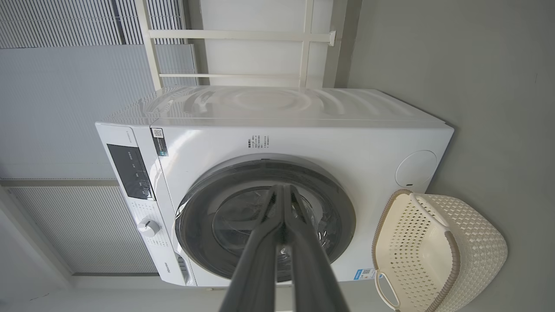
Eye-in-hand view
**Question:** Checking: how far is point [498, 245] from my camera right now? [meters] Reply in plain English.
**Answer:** The photo places point [498, 245] at a depth of 0.348 m.

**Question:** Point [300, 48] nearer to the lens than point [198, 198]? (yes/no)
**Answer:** no

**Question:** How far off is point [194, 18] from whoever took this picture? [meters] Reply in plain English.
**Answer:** Point [194, 18] appears at a camera distance of 1.006 m.

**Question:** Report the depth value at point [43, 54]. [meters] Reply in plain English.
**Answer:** The distance between the lens and point [43, 54] is 1.005 m.

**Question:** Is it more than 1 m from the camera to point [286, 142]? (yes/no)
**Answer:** no

